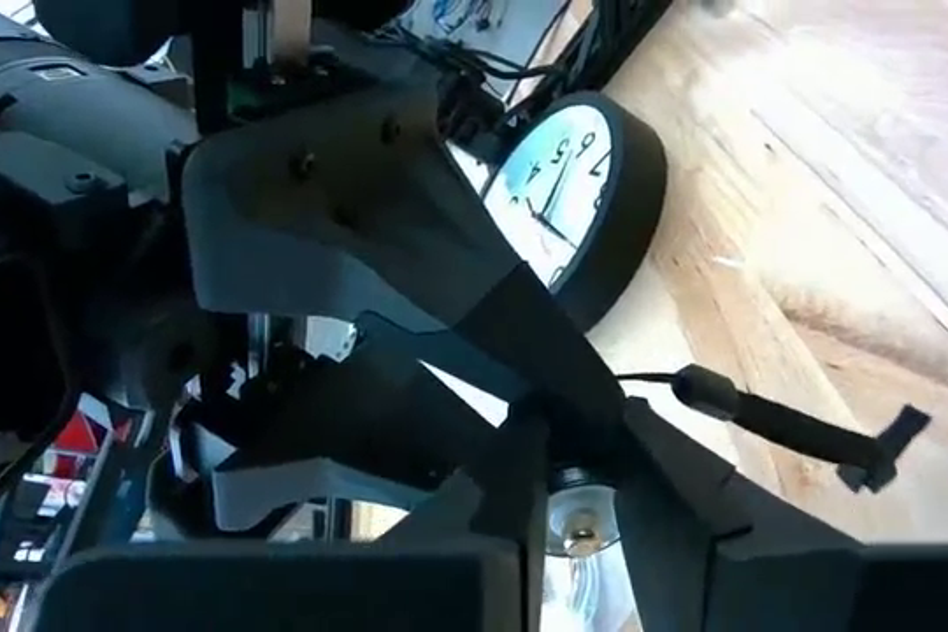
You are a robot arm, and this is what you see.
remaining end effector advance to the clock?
around 30.2 cm
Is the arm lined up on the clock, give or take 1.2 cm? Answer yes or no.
no
